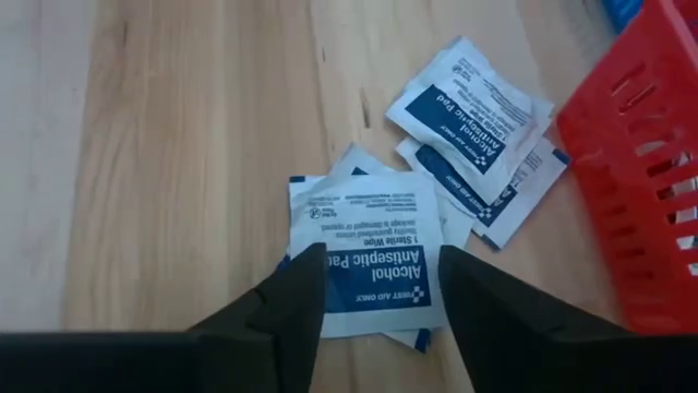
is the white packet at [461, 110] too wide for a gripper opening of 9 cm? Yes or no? No
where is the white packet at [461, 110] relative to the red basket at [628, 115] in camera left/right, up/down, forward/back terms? Left by 5 cm, then up by 1 cm, then forward by 2 cm
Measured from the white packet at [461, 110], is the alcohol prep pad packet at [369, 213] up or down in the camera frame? Down
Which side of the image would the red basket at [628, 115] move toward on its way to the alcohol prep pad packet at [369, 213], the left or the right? Left
